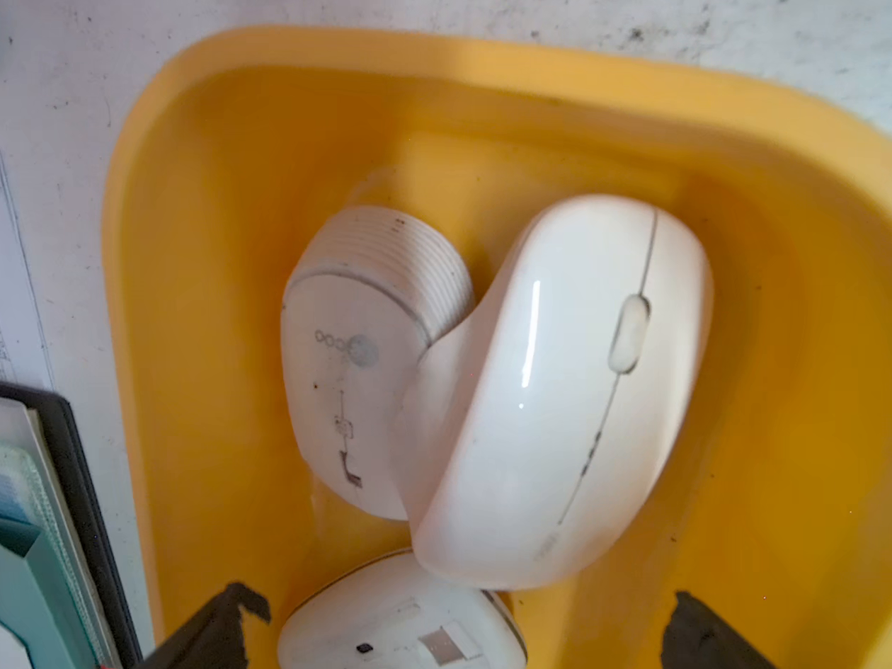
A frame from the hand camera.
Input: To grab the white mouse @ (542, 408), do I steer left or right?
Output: Right
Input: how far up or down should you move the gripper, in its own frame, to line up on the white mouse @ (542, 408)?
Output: 3.6 cm up
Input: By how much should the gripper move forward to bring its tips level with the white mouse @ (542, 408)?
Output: About 1.9 cm
